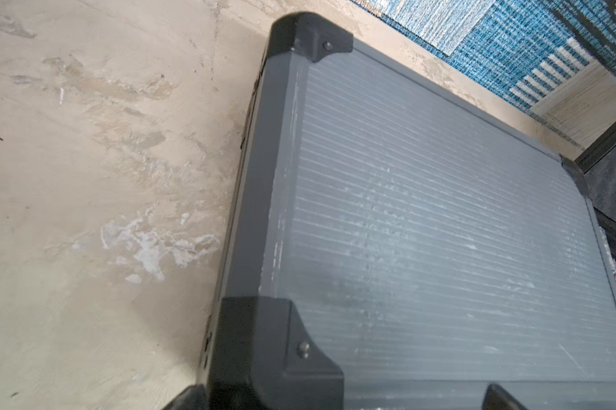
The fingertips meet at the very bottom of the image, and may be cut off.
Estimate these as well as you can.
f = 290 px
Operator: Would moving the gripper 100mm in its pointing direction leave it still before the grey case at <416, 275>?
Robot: No
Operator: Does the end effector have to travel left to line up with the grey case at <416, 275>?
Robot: No
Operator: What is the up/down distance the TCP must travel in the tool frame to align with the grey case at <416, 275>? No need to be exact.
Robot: 5mm up.
